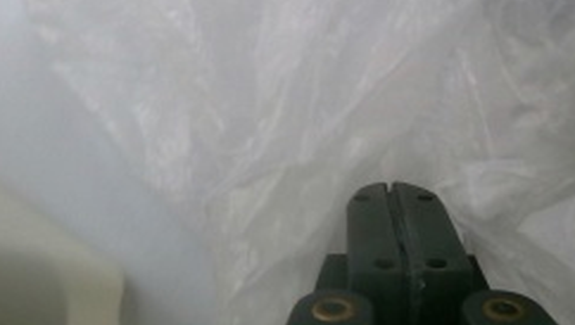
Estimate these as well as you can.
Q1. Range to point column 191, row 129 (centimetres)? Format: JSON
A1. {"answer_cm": 11.7}

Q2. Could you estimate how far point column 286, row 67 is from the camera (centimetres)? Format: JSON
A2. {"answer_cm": 11.7}

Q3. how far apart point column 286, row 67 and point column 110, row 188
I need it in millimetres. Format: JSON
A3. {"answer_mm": 55}

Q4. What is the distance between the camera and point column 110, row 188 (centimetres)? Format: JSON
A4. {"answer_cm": 13.4}

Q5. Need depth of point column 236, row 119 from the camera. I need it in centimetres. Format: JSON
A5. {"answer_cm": 11.5}

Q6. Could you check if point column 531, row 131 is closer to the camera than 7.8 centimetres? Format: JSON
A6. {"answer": false}

